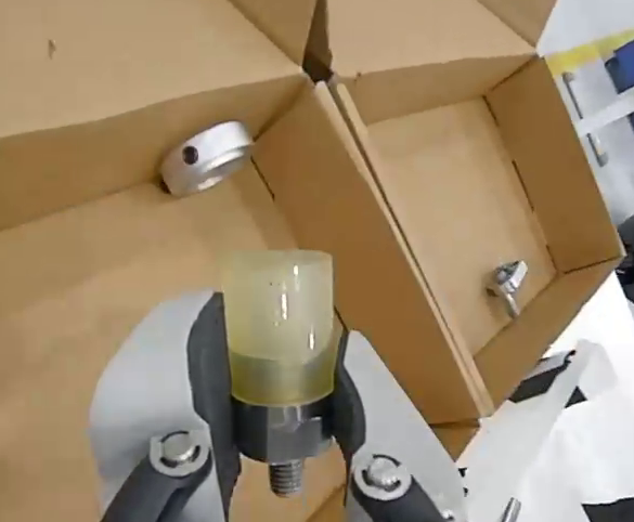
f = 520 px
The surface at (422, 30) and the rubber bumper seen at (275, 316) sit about 35.6 cm from each other.
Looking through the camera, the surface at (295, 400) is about 11.3 cm away.
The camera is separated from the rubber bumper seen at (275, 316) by 10.8 cm.
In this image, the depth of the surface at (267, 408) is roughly 11.2 cm.
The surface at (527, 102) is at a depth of 53.4 cm.
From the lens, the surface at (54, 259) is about 22.7 cm away.
